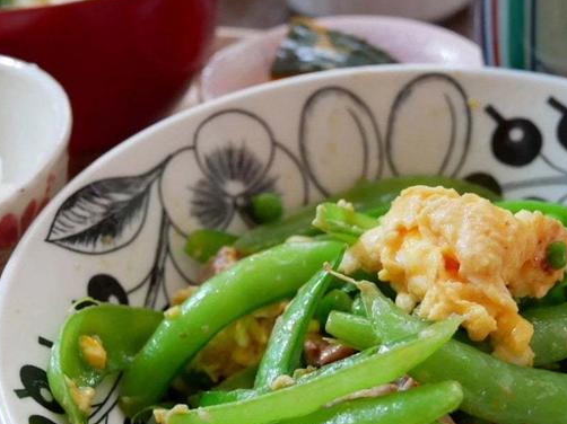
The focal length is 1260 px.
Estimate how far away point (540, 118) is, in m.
0.379
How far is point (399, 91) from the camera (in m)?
0.391
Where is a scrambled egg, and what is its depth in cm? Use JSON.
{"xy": [464, 263], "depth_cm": 29.9}
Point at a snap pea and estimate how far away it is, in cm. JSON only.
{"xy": [313, 387], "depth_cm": 28.8}
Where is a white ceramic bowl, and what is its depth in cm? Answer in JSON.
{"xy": [367, 27], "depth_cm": 49.3}
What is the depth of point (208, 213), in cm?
38.4
